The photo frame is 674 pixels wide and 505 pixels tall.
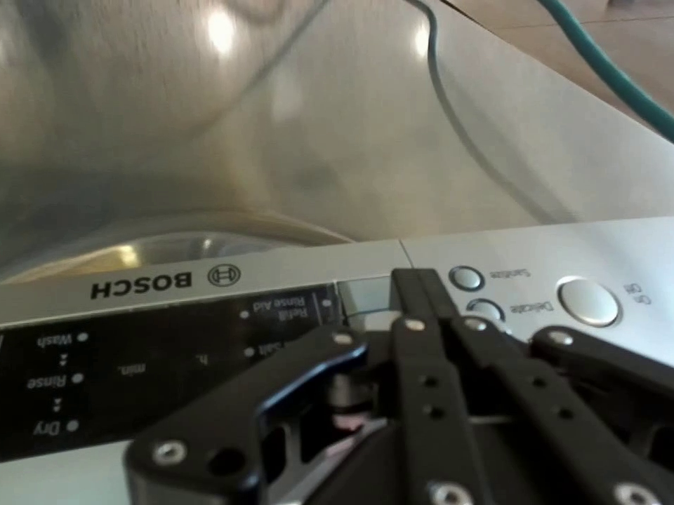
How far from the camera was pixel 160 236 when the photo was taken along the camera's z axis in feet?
0.751

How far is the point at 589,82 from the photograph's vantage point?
41.1 centimetres

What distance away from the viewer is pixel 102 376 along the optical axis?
0.509 feet

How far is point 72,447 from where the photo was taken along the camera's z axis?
14.1cm

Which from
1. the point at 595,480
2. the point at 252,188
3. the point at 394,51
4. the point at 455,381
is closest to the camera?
the point at 595,480

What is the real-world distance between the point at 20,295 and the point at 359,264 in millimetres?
120

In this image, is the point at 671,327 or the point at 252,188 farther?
the point at 252,188

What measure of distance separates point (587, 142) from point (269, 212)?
20.7cm

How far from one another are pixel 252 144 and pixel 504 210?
0.149 metres

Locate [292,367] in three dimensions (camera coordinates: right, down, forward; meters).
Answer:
(-0.010, 0.024, 0.109)

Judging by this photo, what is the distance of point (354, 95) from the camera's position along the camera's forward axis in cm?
37.5

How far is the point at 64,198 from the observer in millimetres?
254

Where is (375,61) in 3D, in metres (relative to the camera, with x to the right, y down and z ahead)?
(0.032, -0.160, 0.432)

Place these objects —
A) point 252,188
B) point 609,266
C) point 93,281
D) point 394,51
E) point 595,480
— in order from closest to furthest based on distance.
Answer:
point 595,480, point 93,281, point 609,266, point 252,188, point 394,51

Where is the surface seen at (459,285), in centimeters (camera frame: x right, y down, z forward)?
(4.5, 1.2, 19.1)

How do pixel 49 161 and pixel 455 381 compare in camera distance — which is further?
pixel 49 161

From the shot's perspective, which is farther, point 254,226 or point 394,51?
point 394,51

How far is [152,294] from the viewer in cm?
17.7

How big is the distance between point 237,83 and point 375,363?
12.46 inches

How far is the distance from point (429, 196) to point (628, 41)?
36.0 centimetres

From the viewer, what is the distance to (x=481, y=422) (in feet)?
0.318

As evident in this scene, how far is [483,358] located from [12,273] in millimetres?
186

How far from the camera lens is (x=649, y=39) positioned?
50.1 centimetres
